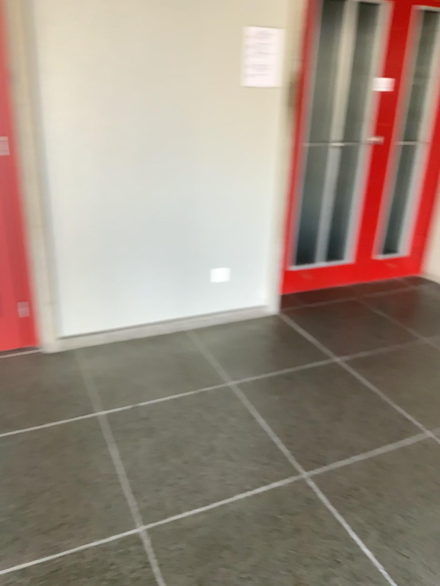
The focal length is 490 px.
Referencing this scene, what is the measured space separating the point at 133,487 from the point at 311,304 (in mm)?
2020

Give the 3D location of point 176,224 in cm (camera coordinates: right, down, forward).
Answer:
(-26, -39, 284)

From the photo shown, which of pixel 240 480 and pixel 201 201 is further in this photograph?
pixel 201 201

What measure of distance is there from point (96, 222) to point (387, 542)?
1995mm

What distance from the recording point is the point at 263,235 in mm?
3096

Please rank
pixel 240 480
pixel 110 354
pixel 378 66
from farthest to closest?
1. pixel 378 66
2. pixel 110 354
3. pixel 240 480

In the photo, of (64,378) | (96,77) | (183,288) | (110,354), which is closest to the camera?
(96,77)

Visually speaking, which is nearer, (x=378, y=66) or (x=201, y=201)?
(x=201, y=201)

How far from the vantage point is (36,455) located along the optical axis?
202cm

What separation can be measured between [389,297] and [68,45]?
2714 millimetres

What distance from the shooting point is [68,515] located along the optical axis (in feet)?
5.76

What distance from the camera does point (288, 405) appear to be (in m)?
2.41

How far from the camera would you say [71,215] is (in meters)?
2.58

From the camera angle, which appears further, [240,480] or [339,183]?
[339,183]

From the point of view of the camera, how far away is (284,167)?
2955 millimetres

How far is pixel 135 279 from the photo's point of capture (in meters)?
2.87

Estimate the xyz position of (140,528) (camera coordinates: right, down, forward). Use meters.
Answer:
(-0.28, 0.82, 1.71)

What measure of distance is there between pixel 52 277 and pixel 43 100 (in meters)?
0.88

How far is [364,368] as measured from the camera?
2.75 m

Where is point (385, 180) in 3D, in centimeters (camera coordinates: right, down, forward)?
(126, -85, 379)

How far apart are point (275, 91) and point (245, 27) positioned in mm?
365

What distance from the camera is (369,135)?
3.44 m

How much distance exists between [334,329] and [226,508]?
1.65 m
